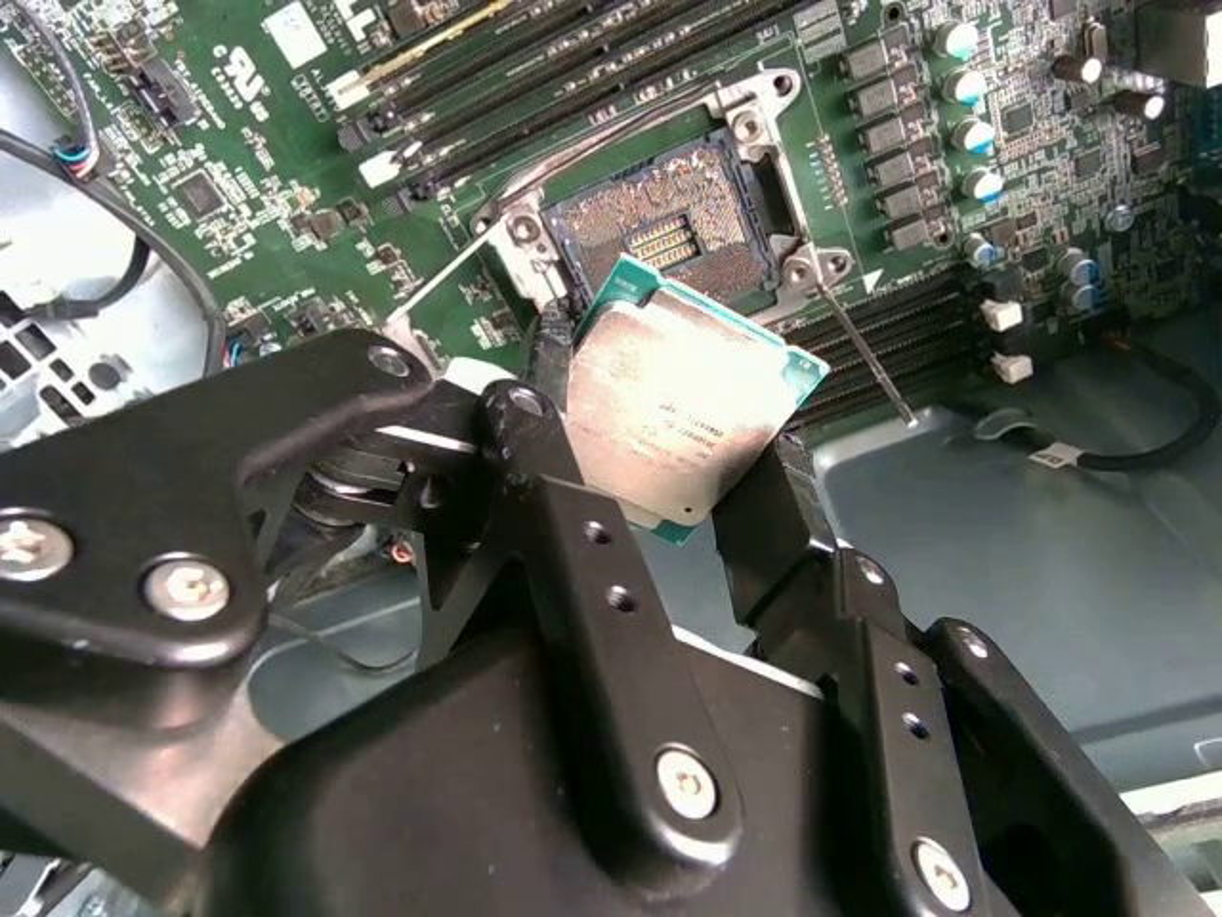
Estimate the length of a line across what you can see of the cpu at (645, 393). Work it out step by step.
Physical size ≈ 4.1 cm
Opposite edges: (571, 352), (756, 455)
Apparent size = √((756 - 571)² + (455 - 352)²) = 212 px
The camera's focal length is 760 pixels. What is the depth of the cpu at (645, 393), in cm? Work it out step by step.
Depth = focal length · physical size / apparent size = 760 · 4.1 / 212 = 14.7 cm
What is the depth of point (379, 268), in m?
0.238
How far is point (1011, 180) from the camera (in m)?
0.221
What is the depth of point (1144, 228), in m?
0.228
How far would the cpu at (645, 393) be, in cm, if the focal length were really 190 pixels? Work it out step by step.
Depth = focal length · physical size / apparent size = 190 · 4.1 / 212 = 3.7 cm
